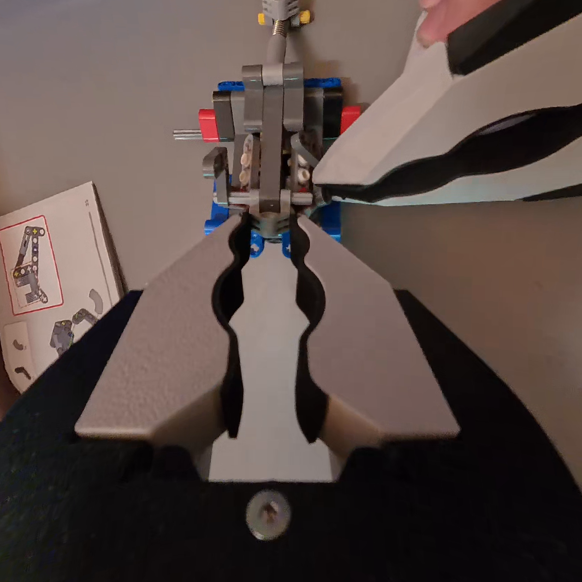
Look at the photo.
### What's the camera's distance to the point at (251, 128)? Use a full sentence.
The range from the camera to the point at (251, 128) is 14.5 centimeters.

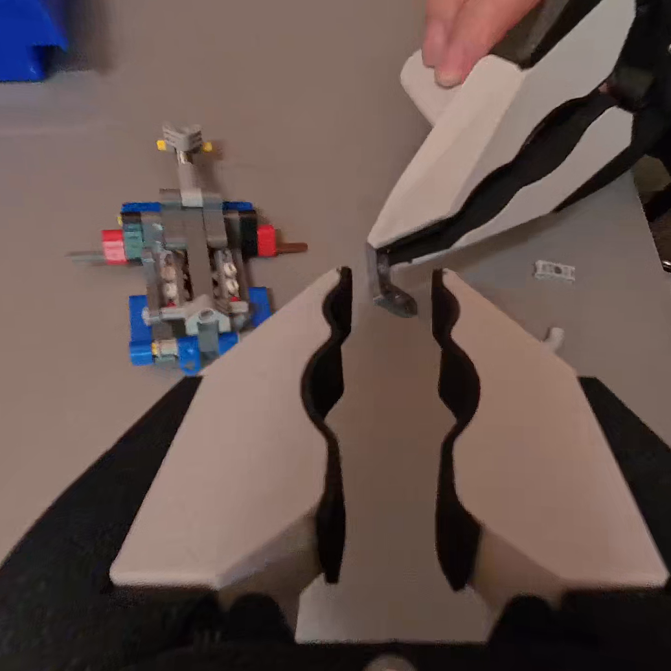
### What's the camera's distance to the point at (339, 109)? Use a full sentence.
The range from the camera to the point at (339, 109) is 29.0 centimeters.

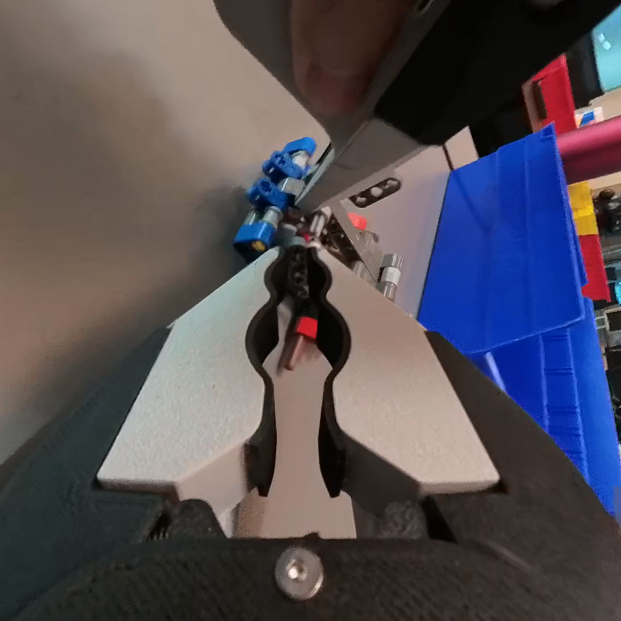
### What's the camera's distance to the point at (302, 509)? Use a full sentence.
The range from the camera to the point at (302, 509) is 17.2 centimeters.

